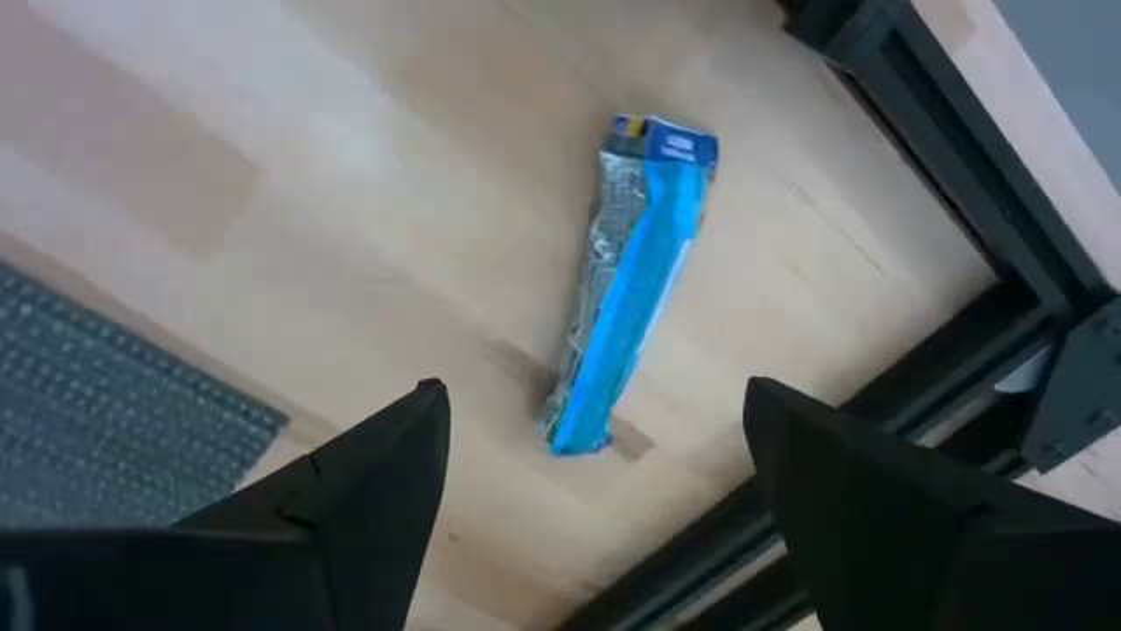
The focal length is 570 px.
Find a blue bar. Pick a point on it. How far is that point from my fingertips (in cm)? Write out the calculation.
Where the fingertips would meet: pixel (612, 411), depth: about 10.9 cm
Blue bar: pixel (634, 279), depth: about 17.9 cm
Ahead = object depth - fingertip depth = 17.9 - 10.9 = 7.0 cm
Right of the fingertips: about 1.4 cm
Down from the fingertips: about -2.9 cm
Distance = sqrt(ahead^2 + right^2 + down^2) = sqrt(7.0^2 + 1.4^2 + (-2.9)^2) = 7.7 cm
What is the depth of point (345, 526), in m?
0.062
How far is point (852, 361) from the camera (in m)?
0.230
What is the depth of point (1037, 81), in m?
0.183
